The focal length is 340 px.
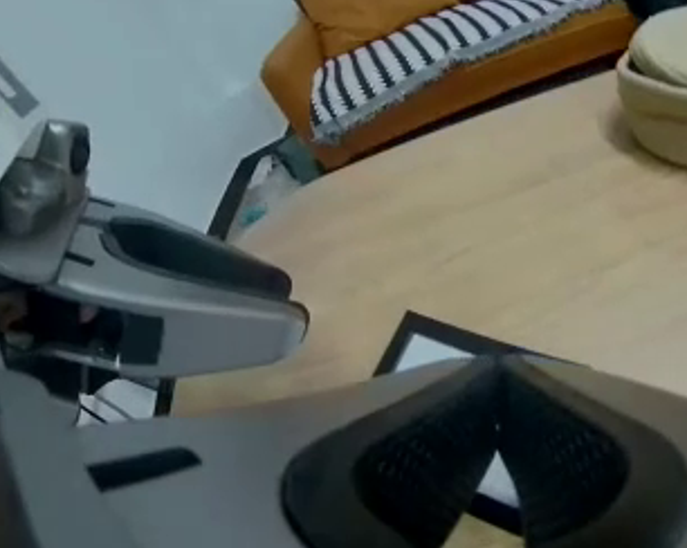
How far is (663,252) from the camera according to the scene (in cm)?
17.9

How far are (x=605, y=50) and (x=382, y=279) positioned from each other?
3.460 ft

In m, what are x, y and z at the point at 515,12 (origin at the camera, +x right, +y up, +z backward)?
(0.438, 0.766, -0.715)

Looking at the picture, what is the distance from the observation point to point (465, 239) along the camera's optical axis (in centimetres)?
30.1

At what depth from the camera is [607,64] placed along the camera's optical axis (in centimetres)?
82.9

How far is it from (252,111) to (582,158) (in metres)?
1.69

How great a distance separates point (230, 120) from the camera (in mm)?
1691

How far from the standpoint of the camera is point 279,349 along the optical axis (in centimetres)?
15.4

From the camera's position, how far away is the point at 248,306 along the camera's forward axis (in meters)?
0.14

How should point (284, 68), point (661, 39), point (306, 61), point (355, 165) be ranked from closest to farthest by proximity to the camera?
1. point (661, 39)
2. point (355, 165)
3. point (284, 68)
4. point (306, 61)

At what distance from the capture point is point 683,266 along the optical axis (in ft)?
0.54

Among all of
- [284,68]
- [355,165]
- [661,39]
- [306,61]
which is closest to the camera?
[661,39]

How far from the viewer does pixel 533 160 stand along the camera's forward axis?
298 mm

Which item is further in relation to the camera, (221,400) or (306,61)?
(306,61)

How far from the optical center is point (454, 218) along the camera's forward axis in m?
0.32

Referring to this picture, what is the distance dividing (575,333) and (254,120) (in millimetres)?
1789

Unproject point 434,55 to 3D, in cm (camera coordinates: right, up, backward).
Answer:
(21.0, 60.6, -80.7)

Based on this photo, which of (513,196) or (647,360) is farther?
(513,196)

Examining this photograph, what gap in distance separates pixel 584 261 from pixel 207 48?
1.77m

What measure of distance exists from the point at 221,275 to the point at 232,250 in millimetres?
15

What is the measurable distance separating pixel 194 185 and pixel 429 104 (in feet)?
4.46

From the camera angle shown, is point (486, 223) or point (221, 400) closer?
point (486, 223)

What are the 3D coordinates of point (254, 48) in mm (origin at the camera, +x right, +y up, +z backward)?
(-473, 959, -1413)
